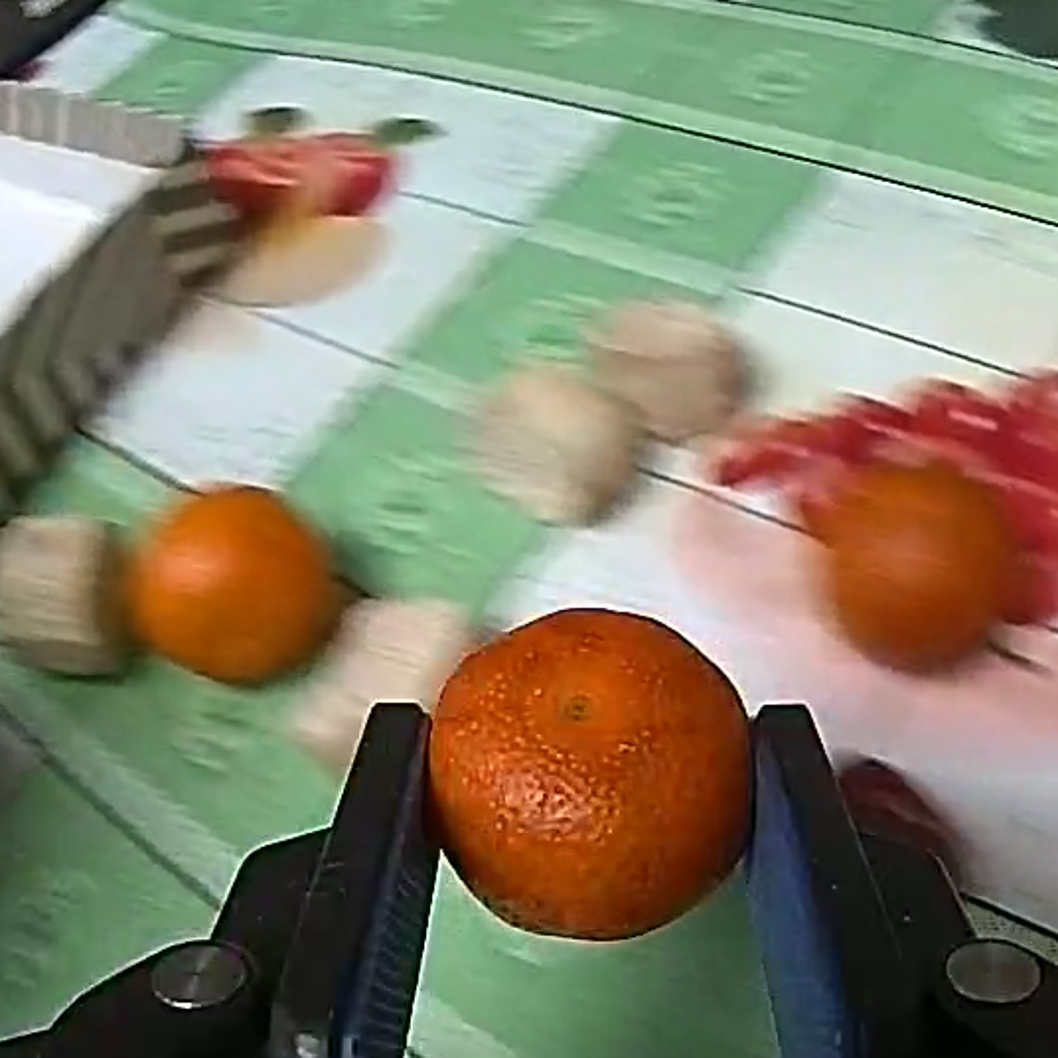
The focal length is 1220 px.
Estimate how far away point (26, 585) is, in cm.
20.2
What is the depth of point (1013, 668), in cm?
18.0
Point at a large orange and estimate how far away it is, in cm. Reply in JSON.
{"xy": [583, 747], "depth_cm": 10.7}
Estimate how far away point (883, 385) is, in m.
0.225
